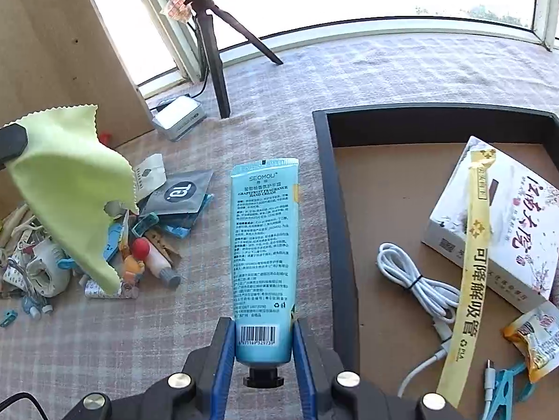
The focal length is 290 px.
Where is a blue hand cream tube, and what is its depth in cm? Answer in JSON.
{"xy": [264, 248], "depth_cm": 12.2}
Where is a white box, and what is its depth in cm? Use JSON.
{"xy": [505, 228], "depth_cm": 16.3}
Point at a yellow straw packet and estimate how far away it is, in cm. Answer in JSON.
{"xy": [471, 276], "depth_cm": 15.8}
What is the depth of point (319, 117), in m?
0.255
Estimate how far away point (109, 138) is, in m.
0.414
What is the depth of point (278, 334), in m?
0.111
